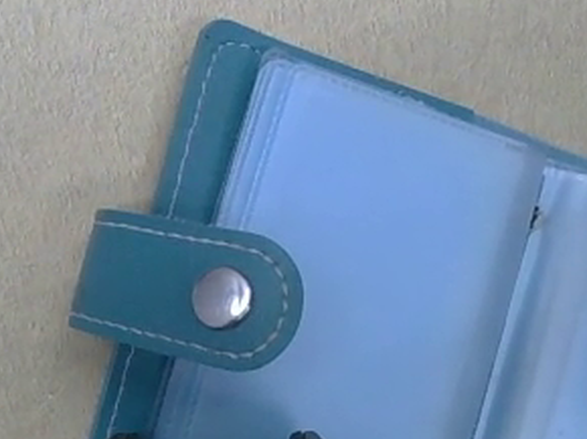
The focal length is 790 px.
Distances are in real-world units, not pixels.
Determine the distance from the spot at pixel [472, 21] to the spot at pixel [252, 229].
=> The estimated distance from the spot at pixel [252, 229] to the spot at pixel [472, 21] is 0.067 m.
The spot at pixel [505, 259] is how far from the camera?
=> In camera coordinates, the spot at pixel [505, 259] has a depth of 0.166 m.
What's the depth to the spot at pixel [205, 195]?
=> From where the picture was taken, the spot at pixel [205, 195] is about 0.151 m away.
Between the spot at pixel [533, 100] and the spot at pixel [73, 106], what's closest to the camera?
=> Comparing how far the spot at pixel [533, 100] and the spot at pixel [73, 106] are from the camera, the nearer is the spot at pixel [73, 106].
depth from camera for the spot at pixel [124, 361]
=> Relative to the camera, the spot at pixel [124, 361] sits at a depth of 0.148 m.
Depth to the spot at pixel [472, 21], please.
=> The depth of the spot at pixel [472, 21] is 0.173 m.
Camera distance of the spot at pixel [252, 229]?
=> The spot at pixel [252, 229] appears at a camera distance of 0.149 m.
